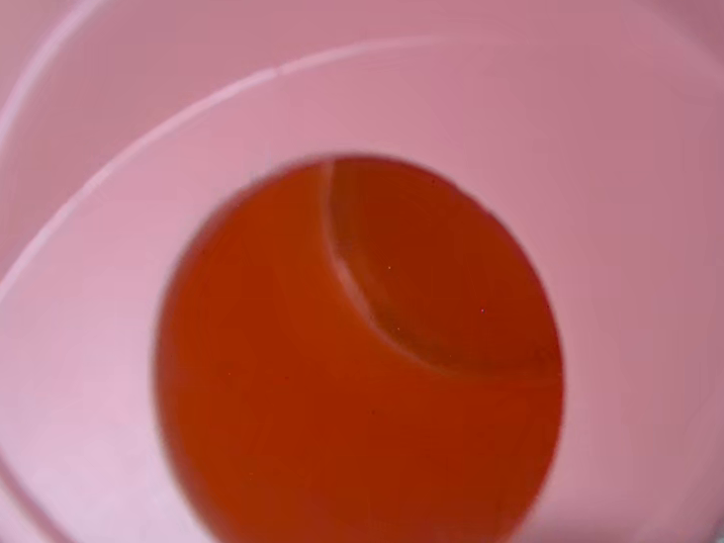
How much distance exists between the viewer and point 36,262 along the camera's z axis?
66 millimetres

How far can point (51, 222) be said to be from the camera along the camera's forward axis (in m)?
0.065

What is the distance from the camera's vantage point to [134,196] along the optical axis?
0.206 ft

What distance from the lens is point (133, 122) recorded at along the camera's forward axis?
6.2 cm
